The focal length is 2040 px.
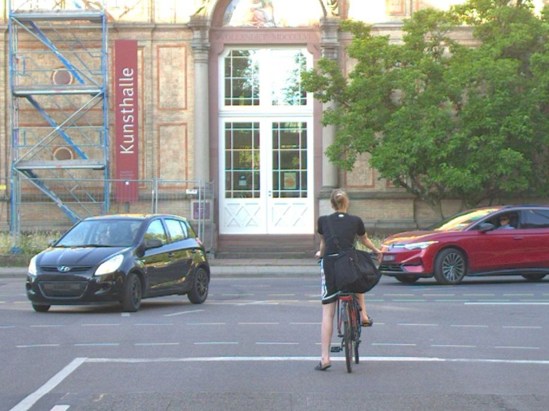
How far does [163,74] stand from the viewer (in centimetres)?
5699

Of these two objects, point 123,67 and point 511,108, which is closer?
point 511,108

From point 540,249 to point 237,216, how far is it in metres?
18.1

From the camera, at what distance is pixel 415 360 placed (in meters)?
21.0

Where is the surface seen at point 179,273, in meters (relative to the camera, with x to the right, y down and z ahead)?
(-1.48, 1.05, 31.63)

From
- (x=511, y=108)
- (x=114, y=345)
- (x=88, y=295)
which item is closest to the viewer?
(x=114, y=345)

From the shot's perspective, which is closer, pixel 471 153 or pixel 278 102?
pixel 471 153

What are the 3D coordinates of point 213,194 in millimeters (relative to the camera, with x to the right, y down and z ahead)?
(-1674, -308, 56393)

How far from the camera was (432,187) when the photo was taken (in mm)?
56853

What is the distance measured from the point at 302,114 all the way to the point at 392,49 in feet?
17.8

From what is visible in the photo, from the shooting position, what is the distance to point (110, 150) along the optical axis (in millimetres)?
57090

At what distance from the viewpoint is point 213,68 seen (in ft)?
186

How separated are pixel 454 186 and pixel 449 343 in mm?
30333

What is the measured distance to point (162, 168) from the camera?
5697 centimetres

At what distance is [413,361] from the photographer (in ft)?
68.1

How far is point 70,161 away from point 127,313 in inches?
980

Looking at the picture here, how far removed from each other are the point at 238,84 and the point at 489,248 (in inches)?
734

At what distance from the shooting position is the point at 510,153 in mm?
52194

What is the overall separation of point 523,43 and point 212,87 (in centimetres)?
912

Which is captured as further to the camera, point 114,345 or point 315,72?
point 315,72

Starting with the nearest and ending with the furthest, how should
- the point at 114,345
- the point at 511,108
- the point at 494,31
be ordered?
the point at 114,345, the point at 511,108, the point at 494,31

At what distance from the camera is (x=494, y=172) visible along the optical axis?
5241cm

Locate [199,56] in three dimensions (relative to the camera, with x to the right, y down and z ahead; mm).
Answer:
(-2105, -4132, 57006)
